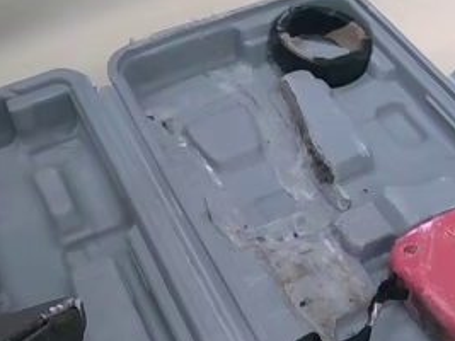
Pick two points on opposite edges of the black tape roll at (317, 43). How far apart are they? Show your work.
Real size ≈ 4.4 cm
Edge pixels: (271, 29), (369, 59)
Size in the image = sqrt((369 - 271)^2 + (59 - 29)^2) = 102 px
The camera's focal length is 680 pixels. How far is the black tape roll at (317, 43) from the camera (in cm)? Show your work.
Distance from the camera = focal length * real size / size in the image = 680 * 4.4 / 102 = 29.3 cm
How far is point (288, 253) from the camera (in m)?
0.24
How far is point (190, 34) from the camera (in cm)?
29.4
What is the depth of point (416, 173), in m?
0.26
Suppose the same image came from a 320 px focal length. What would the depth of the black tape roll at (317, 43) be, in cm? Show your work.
Distance from the camera = focal length * real size / size in the image = 320 * 4.4 / 102 = 13.8 cm
